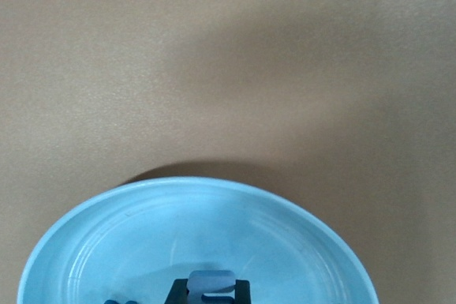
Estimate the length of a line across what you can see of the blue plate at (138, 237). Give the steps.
True size ≈ 16.8 cm
Edge pixels: (27, 263), (365, 271)
Size in the image = √((365 - 27)² + (271 - 263)²) = 338 px
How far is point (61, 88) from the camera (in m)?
0.150
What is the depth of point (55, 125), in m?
0.157
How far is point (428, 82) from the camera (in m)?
0.142
